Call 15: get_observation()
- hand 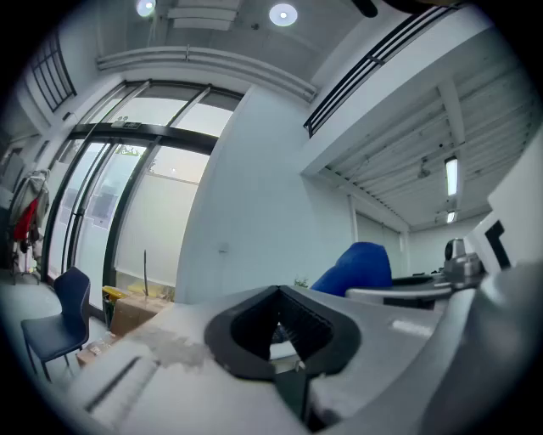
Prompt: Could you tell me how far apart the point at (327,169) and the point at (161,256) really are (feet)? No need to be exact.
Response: 8

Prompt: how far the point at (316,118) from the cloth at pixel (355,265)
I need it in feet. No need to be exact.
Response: 8

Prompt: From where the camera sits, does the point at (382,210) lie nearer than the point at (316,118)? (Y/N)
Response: N

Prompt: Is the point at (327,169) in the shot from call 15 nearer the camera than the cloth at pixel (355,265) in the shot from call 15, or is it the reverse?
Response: cloth at pixel (355,265) in the shot from call 15

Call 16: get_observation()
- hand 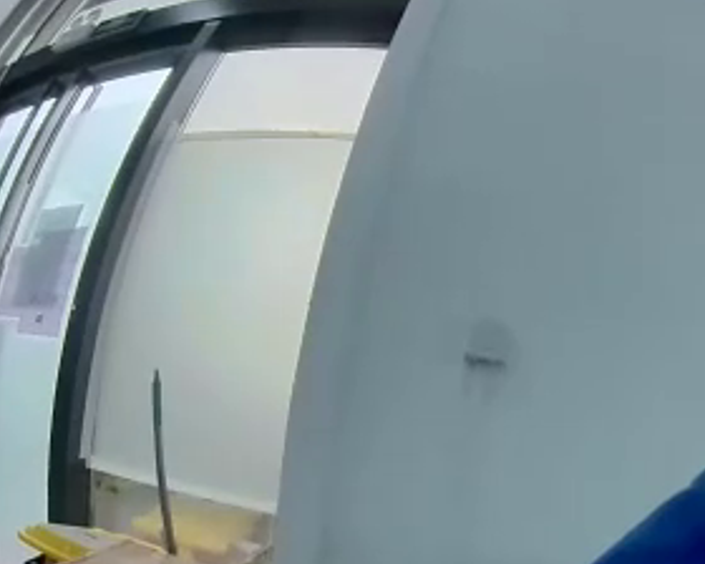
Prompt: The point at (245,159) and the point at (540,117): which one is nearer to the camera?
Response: point at (540,117)

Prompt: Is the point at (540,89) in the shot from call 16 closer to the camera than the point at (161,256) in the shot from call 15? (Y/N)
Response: Y

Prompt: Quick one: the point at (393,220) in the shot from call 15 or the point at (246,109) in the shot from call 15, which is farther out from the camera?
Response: point at (393,220) in the shot from call 15

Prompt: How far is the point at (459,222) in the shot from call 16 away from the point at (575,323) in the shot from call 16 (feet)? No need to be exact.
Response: 1

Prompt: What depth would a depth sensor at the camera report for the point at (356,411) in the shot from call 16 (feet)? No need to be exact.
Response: 2

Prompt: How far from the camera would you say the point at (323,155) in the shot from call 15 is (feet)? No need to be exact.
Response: 4

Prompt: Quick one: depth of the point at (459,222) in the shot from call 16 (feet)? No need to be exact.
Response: 3

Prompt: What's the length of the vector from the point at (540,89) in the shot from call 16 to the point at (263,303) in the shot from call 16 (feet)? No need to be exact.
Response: 3

